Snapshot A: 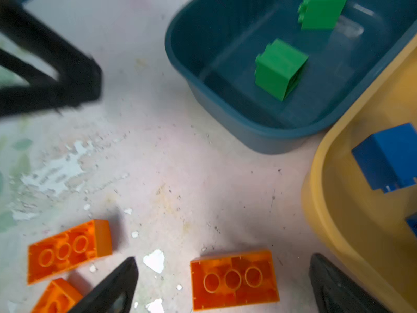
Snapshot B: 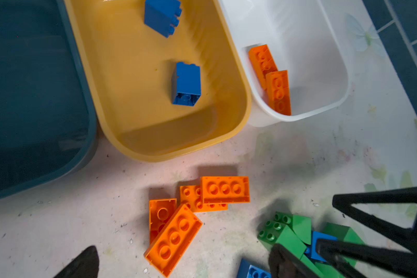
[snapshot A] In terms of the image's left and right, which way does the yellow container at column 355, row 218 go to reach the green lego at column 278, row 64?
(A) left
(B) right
(A)
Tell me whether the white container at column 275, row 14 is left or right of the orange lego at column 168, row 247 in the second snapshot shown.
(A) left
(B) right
(B)
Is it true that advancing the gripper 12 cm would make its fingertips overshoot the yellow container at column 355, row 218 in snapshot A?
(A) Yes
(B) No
(A)
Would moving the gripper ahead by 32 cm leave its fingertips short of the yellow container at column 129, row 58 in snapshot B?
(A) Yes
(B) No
(B)
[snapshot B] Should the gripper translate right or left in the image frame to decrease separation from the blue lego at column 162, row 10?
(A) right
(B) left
(B)
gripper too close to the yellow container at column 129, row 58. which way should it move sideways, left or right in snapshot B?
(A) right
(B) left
(A)
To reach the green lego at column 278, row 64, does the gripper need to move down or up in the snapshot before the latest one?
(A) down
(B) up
(B)
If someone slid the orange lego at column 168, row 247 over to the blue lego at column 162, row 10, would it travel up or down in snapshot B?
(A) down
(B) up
(B)
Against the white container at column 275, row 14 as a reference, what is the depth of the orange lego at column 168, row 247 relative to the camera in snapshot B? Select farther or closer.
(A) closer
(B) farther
(A)
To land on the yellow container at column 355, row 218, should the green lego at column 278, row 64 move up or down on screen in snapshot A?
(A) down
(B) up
(A)
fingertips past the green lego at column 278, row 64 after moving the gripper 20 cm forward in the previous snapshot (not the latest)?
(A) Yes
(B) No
(A)
